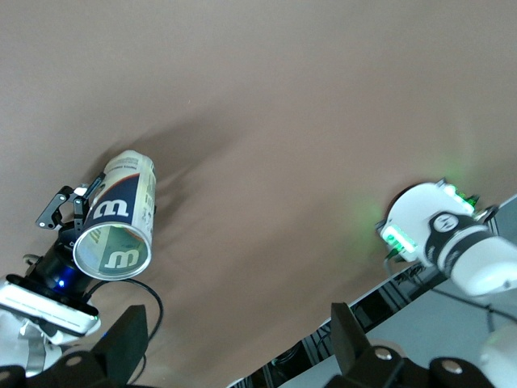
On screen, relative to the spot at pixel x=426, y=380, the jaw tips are higher.
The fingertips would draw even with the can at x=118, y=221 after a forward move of 16.4cm.
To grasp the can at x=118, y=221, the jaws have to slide left.
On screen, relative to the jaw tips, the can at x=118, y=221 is higher.
